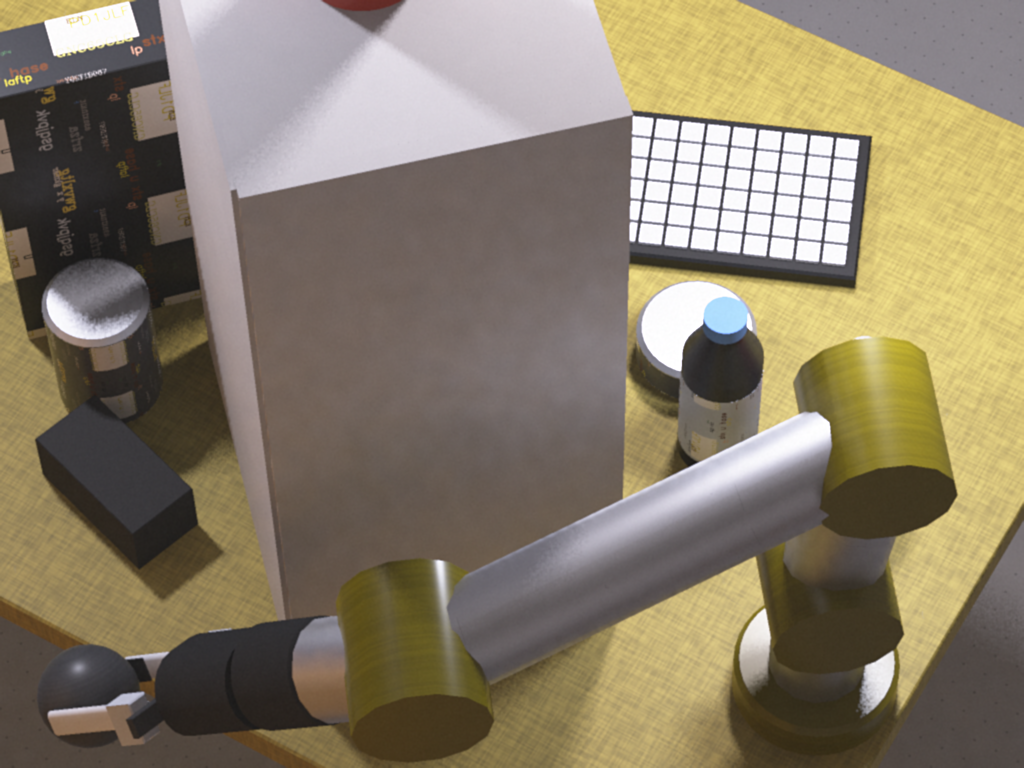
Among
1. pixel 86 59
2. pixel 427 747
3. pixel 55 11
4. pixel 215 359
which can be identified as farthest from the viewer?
pixel 55 11

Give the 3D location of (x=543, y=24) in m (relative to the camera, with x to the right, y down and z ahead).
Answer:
(0.018, -0.203, 2.100)

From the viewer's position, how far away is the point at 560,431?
7.622 ft

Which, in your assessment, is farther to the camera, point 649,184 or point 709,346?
point 649,184

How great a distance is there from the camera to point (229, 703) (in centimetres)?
226.9

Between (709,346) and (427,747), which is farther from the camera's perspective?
(709,346)

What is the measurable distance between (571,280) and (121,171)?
0.469m

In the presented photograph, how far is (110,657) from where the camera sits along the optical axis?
238.7 cm

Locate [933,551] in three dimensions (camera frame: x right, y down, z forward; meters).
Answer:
(0.290, 0.115, 2.565)

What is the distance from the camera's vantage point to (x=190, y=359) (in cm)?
265.7

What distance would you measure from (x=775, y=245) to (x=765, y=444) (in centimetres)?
48.1

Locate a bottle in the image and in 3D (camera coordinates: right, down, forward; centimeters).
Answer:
[719,382], at (13.9, -0.1, 250.1)

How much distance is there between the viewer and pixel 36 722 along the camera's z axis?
10.638 ft

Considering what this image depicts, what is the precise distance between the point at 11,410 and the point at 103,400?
3.23 inches

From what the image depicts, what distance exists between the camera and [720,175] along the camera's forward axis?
2.719 metres

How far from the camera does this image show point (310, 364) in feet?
7.185

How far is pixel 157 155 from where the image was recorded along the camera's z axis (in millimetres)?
2533

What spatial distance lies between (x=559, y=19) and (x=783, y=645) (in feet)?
1.560

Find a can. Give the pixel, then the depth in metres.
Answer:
(103, 337), 2.536 metres
